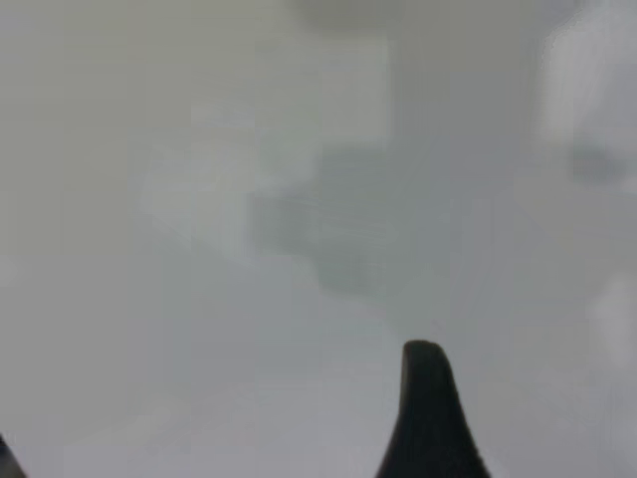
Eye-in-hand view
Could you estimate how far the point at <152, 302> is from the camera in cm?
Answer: 29.0
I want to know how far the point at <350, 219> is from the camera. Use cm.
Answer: 25.7
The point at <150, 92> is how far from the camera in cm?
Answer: 25.9
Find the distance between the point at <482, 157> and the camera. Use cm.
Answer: 23.9
